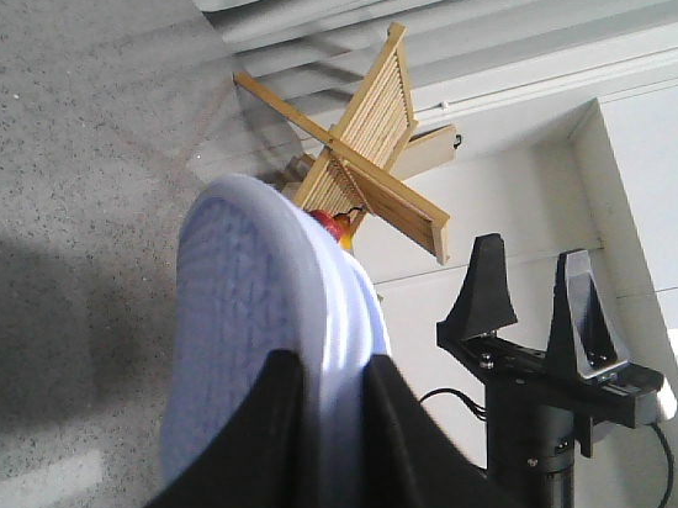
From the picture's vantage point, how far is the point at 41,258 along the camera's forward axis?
0.385 m

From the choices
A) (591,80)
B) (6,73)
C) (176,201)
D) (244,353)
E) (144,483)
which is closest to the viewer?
(244,353)

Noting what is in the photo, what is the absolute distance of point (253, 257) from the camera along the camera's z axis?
5.90 inches

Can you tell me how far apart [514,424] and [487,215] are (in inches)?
61.85

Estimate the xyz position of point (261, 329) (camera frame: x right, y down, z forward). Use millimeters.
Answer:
(-19, 19, 152)

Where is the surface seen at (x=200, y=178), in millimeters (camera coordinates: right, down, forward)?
(-162, -89, 704)

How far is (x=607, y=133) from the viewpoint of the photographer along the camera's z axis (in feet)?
5.045

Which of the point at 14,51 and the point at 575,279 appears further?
the point at 14,51

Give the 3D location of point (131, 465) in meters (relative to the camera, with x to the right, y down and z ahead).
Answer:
(-0.149, 0.151, 0.445)

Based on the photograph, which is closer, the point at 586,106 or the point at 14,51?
the point at 14,51

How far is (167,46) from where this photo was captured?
2.216ft

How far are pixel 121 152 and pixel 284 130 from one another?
76.9 cm

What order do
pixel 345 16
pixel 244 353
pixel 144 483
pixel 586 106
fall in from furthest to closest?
pixel 586 106
pixel 345 16
pixel 144 483
pixel 244 353

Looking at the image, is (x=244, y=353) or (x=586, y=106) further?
(x=586, y=106)

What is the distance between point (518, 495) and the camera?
39.7 centimetres

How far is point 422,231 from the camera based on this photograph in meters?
1.011

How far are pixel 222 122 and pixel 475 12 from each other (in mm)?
481

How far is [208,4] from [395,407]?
2.787 ft

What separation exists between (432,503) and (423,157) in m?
1.630

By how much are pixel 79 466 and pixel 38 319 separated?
0.314 ft

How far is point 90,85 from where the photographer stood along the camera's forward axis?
0.488 metres

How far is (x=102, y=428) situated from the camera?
1.375ft

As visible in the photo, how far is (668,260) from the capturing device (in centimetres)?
150.3
